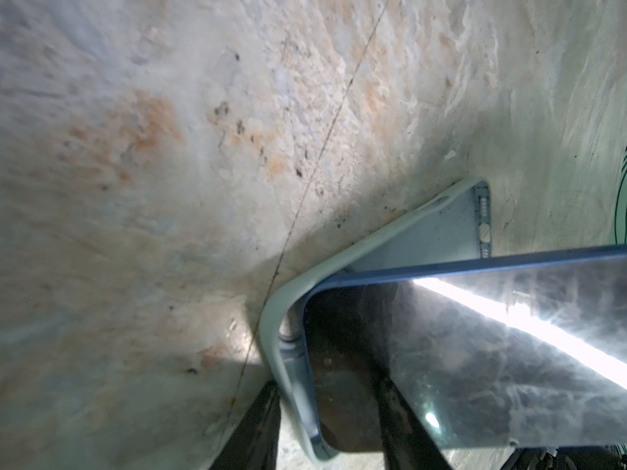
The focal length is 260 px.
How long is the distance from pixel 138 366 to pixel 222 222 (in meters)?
0.04

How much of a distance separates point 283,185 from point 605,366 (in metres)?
0.12

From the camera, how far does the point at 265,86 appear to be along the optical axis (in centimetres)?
8.3

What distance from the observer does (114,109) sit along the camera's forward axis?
65 millimetres

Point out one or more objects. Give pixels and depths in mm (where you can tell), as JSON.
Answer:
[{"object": "phone", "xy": [486, 346], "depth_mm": 84}, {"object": "case", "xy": [426, 236]}]

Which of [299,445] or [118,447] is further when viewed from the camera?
[299,445]

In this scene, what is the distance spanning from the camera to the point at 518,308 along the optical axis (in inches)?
3.16

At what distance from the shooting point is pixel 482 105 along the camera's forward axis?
153mm

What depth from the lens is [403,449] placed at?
62 millimetres

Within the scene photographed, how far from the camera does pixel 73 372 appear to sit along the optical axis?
0.07 metres

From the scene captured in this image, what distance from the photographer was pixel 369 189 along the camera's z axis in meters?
0.11

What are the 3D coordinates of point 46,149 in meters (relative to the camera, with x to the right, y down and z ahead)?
(-0.056, -0.017, 0.059)

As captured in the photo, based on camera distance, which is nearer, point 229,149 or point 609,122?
point 229,149

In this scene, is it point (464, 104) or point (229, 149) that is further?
point (464, 104)

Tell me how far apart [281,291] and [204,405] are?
0.132ft

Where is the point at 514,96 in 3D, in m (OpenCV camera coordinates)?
(0.137, -0.088, 0.174)

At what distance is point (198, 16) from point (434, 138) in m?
0.11

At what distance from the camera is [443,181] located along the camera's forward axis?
0.14 metres
